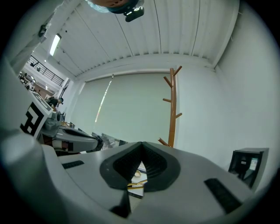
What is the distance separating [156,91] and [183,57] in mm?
1065

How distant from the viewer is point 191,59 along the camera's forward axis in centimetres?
104.6

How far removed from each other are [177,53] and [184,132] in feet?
5.62

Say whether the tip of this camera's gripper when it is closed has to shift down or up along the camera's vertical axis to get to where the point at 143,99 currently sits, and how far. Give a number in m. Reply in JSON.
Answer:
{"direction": "up", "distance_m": 0.265}

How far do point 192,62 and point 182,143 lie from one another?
1658mm

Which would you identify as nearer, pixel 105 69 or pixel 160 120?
pixel 160 120

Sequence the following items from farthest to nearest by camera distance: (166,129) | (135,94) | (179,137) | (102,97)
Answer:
(102,97), (135,94), (166,129), (179,137)

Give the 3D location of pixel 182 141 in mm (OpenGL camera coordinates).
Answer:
(546, -422, -735)

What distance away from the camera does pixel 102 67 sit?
5.967ft

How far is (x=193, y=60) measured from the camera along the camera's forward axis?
1035 mm

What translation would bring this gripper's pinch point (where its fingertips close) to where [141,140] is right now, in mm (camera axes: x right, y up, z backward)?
(6, -473, -976)

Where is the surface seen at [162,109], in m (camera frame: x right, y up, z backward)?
(0.382, 0.006, -1.170)

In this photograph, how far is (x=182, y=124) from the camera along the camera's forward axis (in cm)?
81.0

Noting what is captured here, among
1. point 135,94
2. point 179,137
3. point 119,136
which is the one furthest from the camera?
point 135,94

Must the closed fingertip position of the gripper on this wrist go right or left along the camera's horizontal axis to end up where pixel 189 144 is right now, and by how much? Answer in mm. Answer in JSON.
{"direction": "right", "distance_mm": 651}

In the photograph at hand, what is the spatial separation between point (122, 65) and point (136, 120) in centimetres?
153.5

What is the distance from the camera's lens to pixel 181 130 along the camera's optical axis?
0.79 meters

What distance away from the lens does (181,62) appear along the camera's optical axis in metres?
1.15

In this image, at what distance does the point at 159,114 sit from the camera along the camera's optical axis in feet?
3.78

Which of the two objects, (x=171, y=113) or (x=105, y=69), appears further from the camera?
(x=105, y=69)

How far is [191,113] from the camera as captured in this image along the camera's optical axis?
0.82 meters

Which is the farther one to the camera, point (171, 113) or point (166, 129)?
point (166, 129)

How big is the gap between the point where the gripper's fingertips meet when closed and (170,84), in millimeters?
435

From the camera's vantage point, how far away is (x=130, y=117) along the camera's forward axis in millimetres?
1267

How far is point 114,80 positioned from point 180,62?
1.77 m

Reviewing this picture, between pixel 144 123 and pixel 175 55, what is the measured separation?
169.0 cm

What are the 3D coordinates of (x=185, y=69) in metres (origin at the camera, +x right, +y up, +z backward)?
(0.918, 0.828, -1.082)
